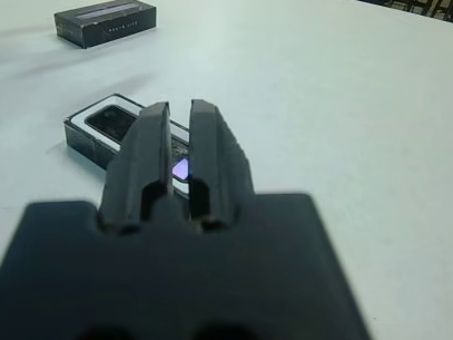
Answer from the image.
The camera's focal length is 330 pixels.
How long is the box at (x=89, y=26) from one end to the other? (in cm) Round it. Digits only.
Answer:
13
